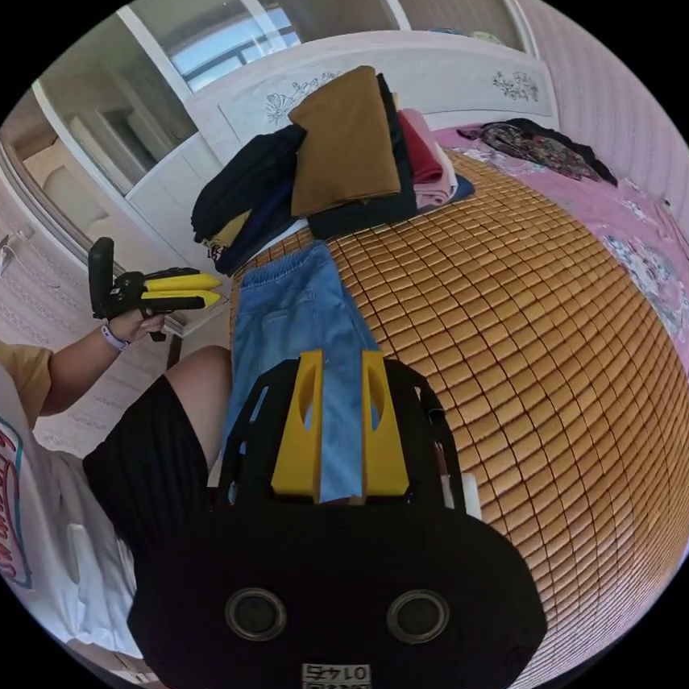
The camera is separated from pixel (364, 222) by 47.2 cm.
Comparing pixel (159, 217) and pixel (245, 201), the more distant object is pixel (159, 217).
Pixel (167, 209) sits 85.3 cm from the camera.
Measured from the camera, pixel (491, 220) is 43.6 cm away.
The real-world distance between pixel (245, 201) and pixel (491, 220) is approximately 61.0 cm.
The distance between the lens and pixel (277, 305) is 45.1 cm.
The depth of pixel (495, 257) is 38.2 cm.
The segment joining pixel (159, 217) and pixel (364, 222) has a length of 120.7 cm.
